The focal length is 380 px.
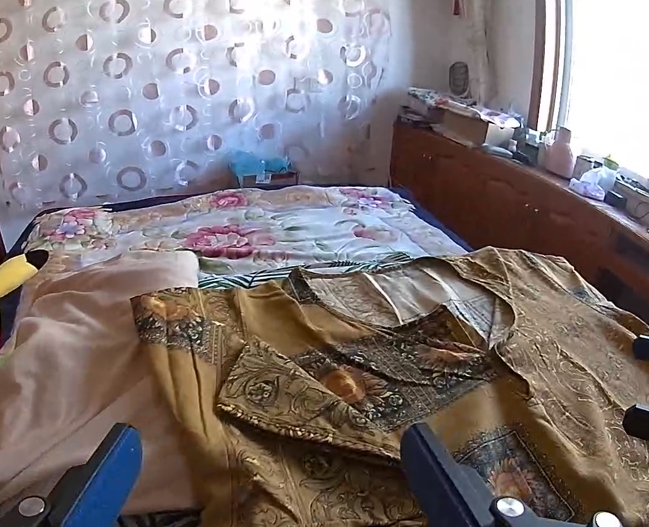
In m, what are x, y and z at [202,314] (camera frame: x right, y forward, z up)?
(-0.090, 0.270, -0.036)

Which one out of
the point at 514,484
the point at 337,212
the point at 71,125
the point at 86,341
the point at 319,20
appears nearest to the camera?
the point at 514,484

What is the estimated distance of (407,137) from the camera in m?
2.143

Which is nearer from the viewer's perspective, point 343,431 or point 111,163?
point 343,431

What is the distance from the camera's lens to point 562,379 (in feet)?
0.922

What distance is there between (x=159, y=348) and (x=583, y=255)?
58.67 inches

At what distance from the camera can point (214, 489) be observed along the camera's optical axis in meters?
0.155

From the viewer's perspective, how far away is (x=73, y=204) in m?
1.664

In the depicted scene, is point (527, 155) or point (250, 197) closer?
point (250, 197)

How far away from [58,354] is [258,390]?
0.460ft

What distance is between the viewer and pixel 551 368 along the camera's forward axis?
11.55 inches

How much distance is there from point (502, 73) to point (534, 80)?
0.225 m

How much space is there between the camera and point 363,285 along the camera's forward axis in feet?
1.243

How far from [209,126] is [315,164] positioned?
628 mm

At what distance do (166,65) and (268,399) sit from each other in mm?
1887

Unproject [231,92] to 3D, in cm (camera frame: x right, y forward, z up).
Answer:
(-44.1, 179.2, 90.1)

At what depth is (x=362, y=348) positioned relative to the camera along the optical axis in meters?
0.293

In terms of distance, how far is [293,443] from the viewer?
0.197 m

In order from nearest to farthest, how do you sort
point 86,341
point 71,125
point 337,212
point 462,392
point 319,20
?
point 86,341 < point 462,392 < point 337,212 < point 71,125 < point 319,20

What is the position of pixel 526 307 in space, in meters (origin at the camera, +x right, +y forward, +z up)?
(0.229, 0.385, -0.039)

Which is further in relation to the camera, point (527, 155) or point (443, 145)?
point (443, 145)

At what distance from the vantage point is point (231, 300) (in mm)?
310

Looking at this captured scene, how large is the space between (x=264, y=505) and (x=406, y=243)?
106.1 centimetres
